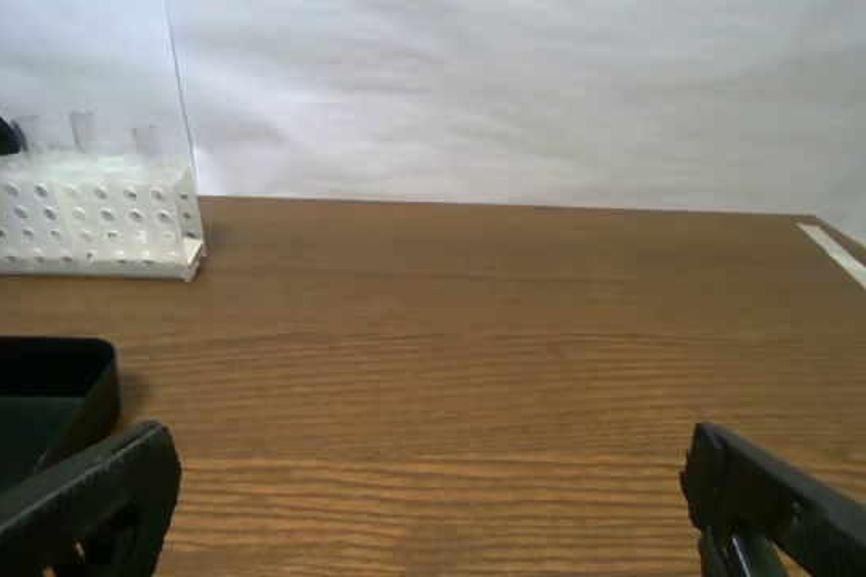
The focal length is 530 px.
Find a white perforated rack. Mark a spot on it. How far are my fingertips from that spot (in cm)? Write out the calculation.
Where the fingertips would meet: at (434, 449), depth ~ 9.8 cm
White perforated rack: at (72, 213), depth ~ 40.7 cm
Forward = object depth - fingertip depth = 40.7 - 9.8 = 30.9 cm
Right of the fingertips ~ -28.2 cm
Down from the fingertips ~ -9.2 cm
Distance = sqrt(forward**2 + right**2 + down**2) = sqrt(30.9**2 + (-28.2)**2 + (-9.2)**2) = 42.8 cm
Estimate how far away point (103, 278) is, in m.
0.45
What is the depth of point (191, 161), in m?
0.58
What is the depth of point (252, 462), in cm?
29.9
